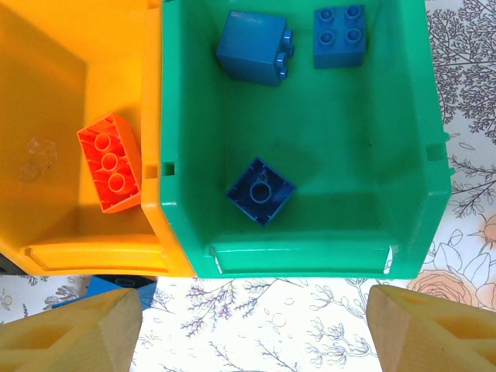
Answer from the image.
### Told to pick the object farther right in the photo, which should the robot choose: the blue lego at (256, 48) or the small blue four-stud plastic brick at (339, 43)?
The small blue four-stud plastic brick.

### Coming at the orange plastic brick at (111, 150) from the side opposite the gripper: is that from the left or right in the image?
Left.

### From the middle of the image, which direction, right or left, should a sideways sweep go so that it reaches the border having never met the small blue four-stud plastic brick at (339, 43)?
Left.

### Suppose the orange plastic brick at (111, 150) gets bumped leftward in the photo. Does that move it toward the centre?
No.

